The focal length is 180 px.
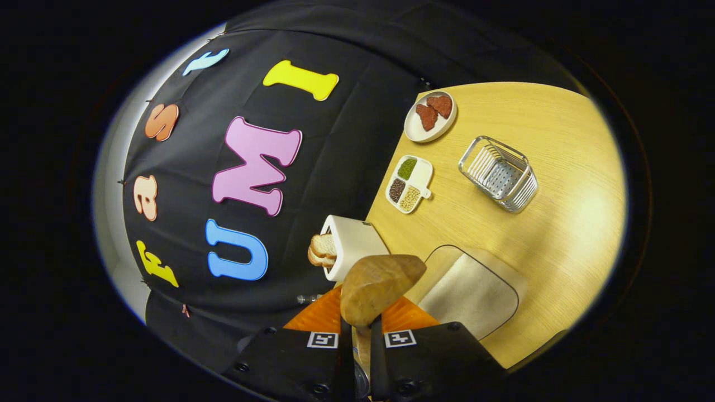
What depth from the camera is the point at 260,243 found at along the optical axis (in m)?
0.65

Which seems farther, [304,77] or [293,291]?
[293,291]

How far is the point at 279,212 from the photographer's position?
2.117 feet

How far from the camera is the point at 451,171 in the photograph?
365 mm

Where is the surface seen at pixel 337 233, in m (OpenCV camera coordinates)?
(-0.054, 0.080, 0.454)

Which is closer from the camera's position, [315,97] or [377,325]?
[377,325]

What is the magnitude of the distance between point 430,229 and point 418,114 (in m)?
0.42

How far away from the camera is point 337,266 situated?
1.340 ft

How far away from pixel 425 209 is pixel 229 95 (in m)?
0.86

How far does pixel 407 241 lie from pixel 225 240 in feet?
2.28

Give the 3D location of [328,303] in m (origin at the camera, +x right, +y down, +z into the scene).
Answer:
(-0.020, 0.072, 0.100)

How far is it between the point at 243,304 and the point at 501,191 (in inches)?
41.60

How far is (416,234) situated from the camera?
42.3cm

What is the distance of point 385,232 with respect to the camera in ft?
1.78

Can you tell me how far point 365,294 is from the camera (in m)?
0.08

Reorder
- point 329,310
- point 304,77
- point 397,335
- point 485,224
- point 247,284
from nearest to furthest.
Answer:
1. point 397,335
2. point 329,310
3. point 485,224
4. point 304,77
5. point 247,284

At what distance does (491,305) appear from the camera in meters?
0.19

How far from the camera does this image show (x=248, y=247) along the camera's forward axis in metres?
0.63

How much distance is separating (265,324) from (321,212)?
0.74 meters

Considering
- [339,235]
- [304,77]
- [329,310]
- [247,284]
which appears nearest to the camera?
[329,310]

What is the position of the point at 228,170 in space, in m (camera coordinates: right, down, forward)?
(-0.491, -0.149, 0.534)

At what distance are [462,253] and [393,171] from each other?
1.262ft

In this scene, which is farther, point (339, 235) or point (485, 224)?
point (339, 235)
